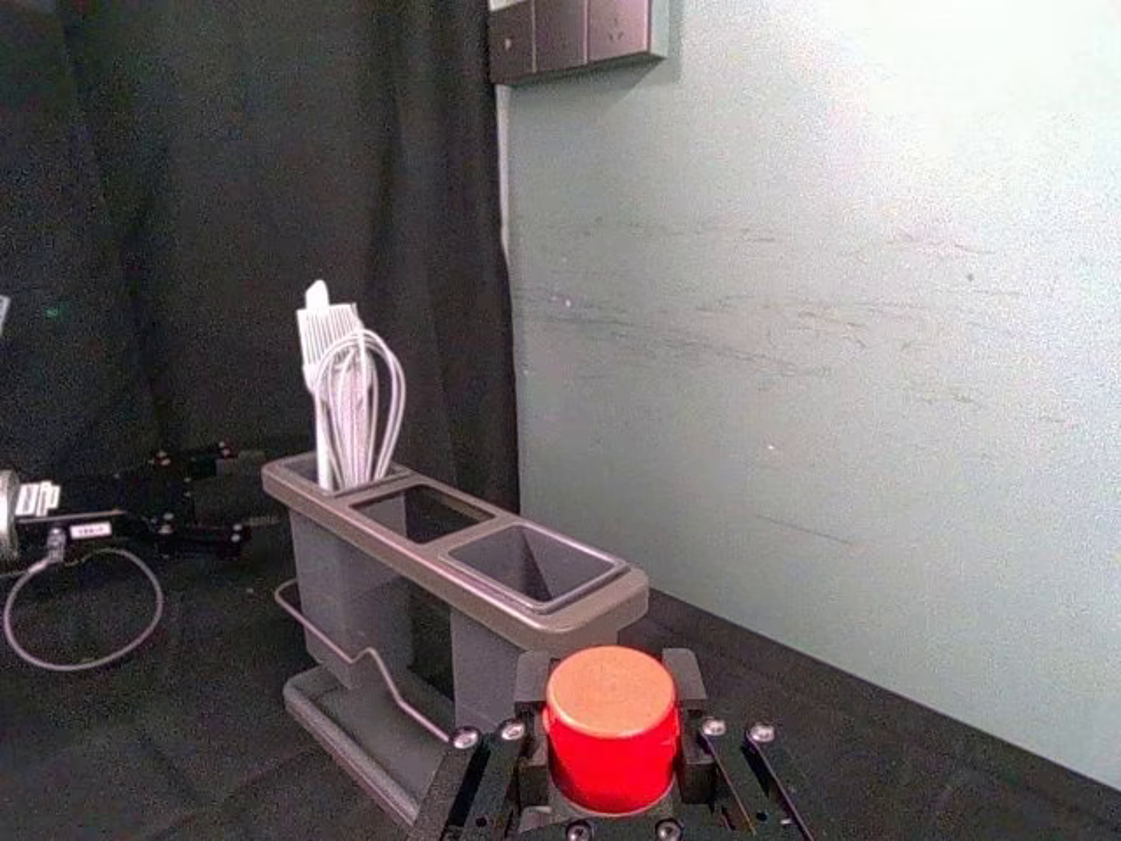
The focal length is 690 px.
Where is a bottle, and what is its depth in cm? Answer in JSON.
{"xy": [612, 726], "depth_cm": 12.2}
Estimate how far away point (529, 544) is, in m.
0.314
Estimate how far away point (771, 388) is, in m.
0.784
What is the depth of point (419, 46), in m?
0.875
